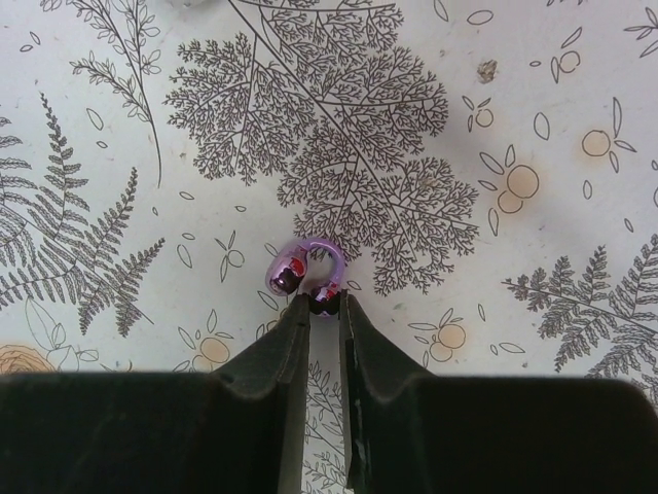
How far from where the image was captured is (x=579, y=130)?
0.413 ft

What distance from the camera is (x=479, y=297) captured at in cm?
14.5

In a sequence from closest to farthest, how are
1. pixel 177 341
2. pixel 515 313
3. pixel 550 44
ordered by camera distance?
pixel 550 44, pixel 515 313, pixel 177 341

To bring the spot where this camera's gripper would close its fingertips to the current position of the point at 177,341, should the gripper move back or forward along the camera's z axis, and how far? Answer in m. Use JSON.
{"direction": "forward", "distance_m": 0.019}

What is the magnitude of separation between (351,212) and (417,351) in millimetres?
59

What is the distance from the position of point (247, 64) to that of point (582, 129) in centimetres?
11.0

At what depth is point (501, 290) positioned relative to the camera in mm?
143

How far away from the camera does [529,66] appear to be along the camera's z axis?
123mm

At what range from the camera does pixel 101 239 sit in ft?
0.527

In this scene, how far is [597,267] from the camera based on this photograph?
0.136 m

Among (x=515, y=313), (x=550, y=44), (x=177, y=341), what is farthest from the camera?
(x=177, y=341)

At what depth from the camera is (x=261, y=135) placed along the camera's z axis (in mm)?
141

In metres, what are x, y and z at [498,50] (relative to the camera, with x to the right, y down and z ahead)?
(0.052, -0.062, 0.124)

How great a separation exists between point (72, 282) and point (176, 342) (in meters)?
0.050

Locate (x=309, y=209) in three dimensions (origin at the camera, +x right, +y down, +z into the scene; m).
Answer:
(-0.007, -0.015, 0.145)

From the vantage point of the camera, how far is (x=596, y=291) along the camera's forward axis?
0.138 meters

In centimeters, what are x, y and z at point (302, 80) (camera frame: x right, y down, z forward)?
(-0.9, -5.7, 13.4)

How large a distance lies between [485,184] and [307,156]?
0.200 feet

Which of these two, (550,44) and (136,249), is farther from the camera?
(136,249)

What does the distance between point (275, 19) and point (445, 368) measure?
13.7 centimetres

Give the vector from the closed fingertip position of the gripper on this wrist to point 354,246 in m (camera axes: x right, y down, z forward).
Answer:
(0.010, -0.021, -0.003)

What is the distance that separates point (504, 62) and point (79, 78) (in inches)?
5.77

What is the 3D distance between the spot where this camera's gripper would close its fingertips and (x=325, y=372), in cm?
3.1

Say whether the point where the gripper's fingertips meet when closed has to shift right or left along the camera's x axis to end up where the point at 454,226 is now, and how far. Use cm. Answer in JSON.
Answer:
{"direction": "right", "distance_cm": 4.5}

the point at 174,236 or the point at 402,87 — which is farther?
the point at 174,236

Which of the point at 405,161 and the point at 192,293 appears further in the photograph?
the point at 192,293

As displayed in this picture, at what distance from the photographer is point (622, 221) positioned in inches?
5.15
